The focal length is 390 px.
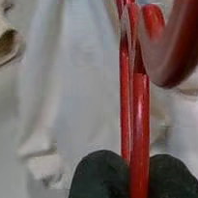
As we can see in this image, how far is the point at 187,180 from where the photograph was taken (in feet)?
0.257

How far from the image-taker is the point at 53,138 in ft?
0.841

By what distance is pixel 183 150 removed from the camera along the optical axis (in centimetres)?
22.0

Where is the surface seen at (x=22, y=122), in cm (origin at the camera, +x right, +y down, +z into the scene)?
(-5.2, 1.6, 26.7)

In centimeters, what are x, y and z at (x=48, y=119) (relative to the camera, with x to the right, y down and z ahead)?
(-3.2, 1.4, 25.1)

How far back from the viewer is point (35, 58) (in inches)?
9.03

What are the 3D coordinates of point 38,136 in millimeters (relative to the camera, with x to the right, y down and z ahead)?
(-42, 26, 267)

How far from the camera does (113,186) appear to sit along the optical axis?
0.242ft

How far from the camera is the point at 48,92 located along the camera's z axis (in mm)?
239

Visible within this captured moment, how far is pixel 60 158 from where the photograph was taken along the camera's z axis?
0.894 feet

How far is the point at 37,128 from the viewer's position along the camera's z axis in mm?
262

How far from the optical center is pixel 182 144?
220mm

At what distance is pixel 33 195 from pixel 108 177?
0.850 feet

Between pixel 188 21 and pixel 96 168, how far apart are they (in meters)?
0.036
